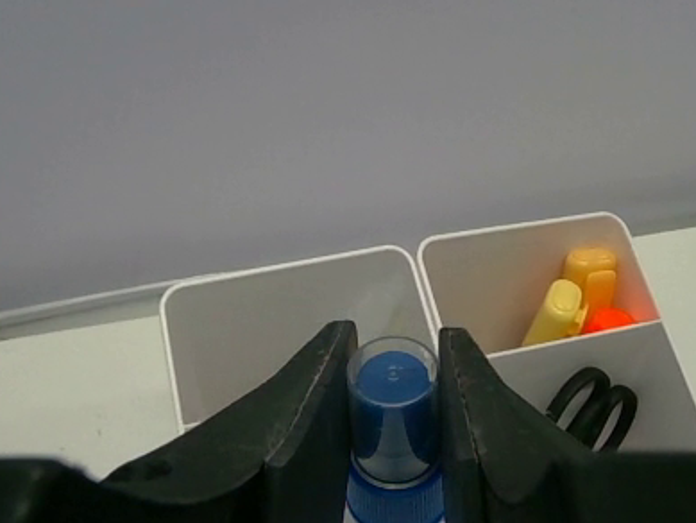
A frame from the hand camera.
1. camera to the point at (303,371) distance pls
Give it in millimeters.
116 millimeters
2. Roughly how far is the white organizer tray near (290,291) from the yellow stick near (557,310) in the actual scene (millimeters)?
105 millimeters
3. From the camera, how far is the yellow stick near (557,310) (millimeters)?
270 millimeters
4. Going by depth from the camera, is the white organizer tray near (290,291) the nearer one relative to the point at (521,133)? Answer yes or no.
yes
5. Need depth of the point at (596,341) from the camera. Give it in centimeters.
27.1 centimeters
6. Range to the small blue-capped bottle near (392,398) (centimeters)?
12.3 centimeters
